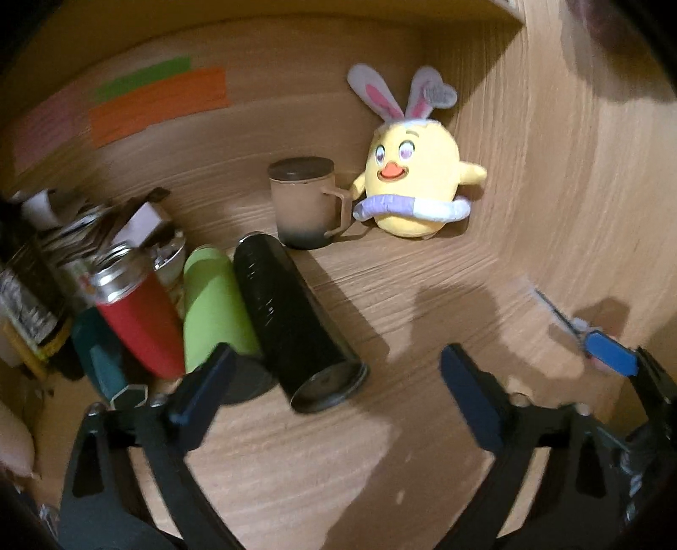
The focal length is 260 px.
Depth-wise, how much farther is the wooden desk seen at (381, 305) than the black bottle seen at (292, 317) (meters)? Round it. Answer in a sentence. From the camera, the wooden desk seen at (381, 305) is more distant than the black bottle seen at (292, 317) by 0.09 m.
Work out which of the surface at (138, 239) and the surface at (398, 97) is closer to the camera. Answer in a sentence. Of the surface at (138, 239) and the surface at (398, 97), the one in front from the camera's view is the surface at (138, 239).
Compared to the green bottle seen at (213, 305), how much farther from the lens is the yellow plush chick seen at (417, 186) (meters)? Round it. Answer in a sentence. The front-to-back separation from the green bottle seen at (213, 305) back to the yellow plush chick seen at (417, 186) is 0.11 m.
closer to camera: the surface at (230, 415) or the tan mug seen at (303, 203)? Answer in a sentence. Comparing the surface at (230, 415) and the tan mug seen at (303, 203), the smaller distance from the camera belongs to the surface at (230, 415).
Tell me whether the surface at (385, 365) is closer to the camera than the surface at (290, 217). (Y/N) Y
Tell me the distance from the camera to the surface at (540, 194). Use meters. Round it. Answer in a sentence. The z-distance from the camera to the surface at (540, 194) is 0.25 m.
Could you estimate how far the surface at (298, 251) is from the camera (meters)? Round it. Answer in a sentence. The camera is separated from the surface at (298, 251) by 0.37 m.
